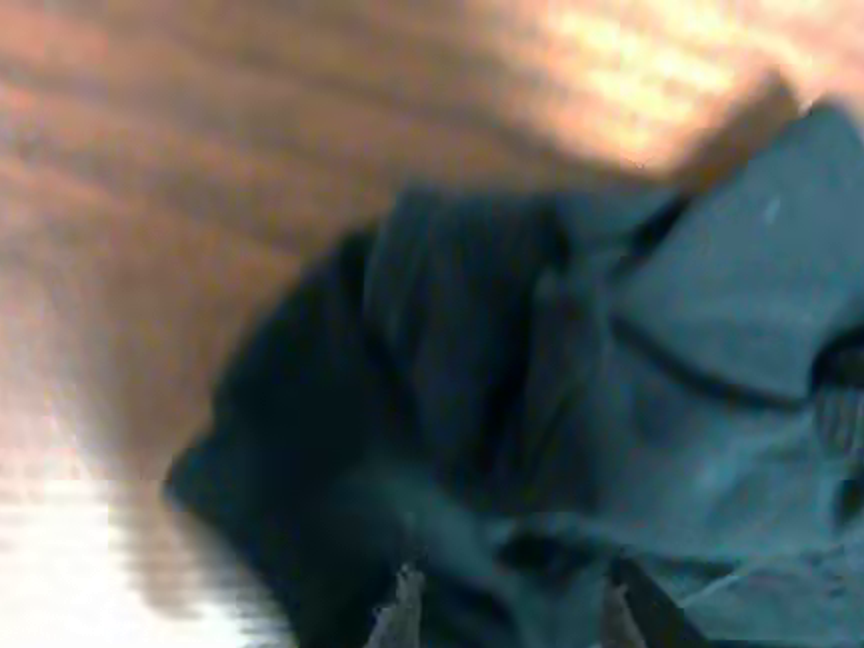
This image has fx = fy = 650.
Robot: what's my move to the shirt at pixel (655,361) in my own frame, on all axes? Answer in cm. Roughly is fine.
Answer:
3 cm to the right, then 1 cm up, then 6 cm forward
